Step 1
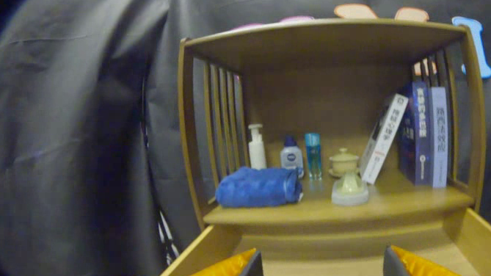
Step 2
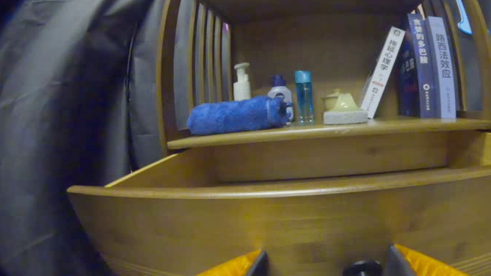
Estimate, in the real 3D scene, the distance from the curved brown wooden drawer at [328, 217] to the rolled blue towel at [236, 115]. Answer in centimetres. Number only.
29.2

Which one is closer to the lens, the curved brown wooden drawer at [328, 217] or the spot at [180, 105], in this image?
curved brown wooden drawer at [328, 217]

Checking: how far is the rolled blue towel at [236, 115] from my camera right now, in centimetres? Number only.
39.7

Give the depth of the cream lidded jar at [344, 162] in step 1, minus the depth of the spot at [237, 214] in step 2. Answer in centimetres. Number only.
42.8

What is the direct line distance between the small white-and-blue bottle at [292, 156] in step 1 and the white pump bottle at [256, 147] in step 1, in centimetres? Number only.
10.2

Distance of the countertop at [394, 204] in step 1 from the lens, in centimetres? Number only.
36.0

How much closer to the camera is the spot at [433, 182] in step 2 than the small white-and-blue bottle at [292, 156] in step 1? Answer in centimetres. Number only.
54.3

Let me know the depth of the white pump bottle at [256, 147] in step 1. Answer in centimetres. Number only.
66.5

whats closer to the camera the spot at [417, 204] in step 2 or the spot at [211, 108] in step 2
spot at [417, 204] in step 2

